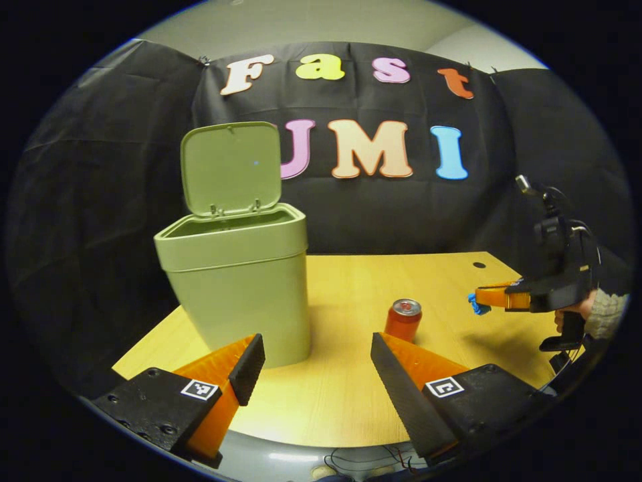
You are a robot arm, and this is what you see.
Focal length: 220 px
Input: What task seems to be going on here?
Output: Probably putting trash in a bin
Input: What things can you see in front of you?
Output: I can see a green bin with its lid open, a red can, a wooden table, colourful letters on a black backdrop, and another gripper holding something small and blue.
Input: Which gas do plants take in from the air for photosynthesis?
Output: Carbon dioxide
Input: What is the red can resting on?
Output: The wooden table
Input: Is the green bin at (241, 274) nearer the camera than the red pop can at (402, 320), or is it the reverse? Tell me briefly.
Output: The green bin, by the look of it.
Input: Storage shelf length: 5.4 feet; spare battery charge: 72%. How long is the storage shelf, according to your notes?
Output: The storage shelf is 5.4 feet long.
